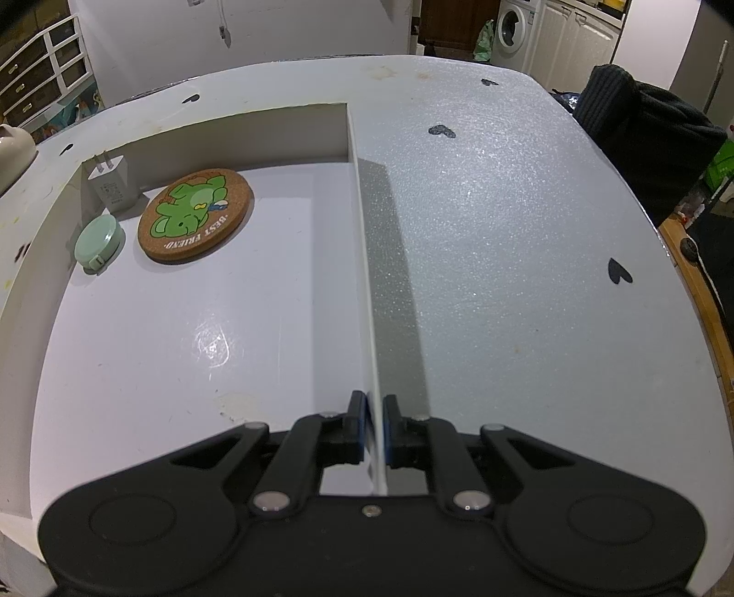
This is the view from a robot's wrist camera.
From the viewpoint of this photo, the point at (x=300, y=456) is 7.0 centimetres away.
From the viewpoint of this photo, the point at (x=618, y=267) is 22.2 centimetres away.
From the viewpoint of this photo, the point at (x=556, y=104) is 36.5 centimetres away.
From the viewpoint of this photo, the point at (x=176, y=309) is 19.3 centimetres away.
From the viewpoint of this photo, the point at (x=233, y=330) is 18.7 centimetres away.
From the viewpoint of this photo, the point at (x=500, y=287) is 20.8 centimetres away.
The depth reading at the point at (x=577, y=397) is 17.3 centimetres.
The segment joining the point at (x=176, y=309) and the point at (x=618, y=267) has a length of 32.6 centimetres.
